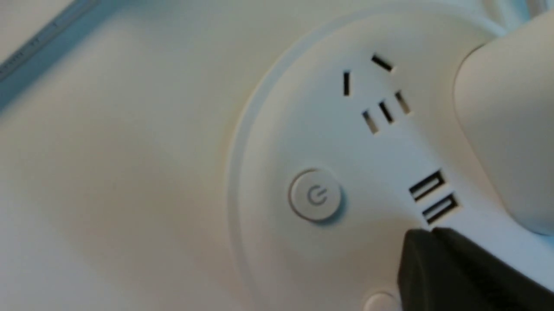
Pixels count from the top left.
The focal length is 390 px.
Prompt: Give me the depth of the power button at (314, 192). In mm, please.
Response: about 113 mm

Prompt: I need the width of the power button at (314, 192). In mm, please.
Response: about 15 mm

